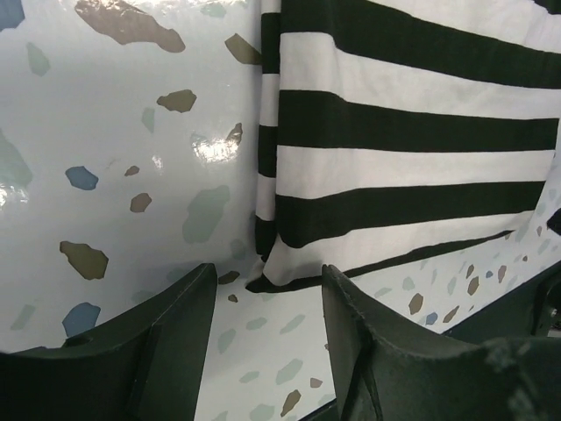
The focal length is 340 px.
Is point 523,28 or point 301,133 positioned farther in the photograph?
point 523,28

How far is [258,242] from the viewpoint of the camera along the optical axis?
0.15 m

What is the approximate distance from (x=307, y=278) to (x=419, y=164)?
84 millimetres

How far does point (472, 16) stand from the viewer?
0.16 metres

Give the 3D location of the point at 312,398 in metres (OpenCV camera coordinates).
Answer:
(0.017, 0.123, 0.225)

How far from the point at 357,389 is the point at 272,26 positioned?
11.9 centimetres

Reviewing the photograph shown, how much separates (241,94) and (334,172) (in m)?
0.05

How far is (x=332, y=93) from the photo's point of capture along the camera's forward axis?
0.12 meters

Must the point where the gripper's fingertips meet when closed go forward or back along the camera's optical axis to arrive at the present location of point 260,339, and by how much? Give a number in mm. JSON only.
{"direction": "forward", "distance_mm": 34}

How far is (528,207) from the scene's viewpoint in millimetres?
220

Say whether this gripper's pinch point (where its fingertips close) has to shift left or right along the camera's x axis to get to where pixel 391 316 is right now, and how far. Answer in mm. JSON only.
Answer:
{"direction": "right", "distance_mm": 36}

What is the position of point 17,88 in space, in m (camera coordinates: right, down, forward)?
(-0.078, -0.036, 0.098)

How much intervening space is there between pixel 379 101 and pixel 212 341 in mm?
138

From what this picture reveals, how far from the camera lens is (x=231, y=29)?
0.398 ft

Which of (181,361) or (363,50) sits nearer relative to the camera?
(181,361)

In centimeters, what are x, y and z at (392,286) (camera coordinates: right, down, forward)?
(7.0, 4.8, 22.5)

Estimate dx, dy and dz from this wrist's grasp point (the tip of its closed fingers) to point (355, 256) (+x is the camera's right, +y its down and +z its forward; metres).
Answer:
(0.042, -0.003, 0.019)

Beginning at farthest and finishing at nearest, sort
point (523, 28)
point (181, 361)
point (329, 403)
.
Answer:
point (329, 403) → point (523, 28) → point (181, 361)

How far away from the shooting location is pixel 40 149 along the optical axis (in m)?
0.11

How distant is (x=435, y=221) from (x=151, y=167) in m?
0.15

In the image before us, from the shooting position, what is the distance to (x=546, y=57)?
0.19 m

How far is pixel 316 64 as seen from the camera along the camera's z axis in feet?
0.39

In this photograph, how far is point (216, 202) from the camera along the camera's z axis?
0.467 ft

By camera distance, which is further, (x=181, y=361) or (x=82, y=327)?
(x=82, y=327)

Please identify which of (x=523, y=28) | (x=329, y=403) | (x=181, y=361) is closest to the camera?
(x=181, y=361)

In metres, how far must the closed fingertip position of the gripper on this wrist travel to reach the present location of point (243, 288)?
0.02

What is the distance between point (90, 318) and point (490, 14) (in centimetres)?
22.2
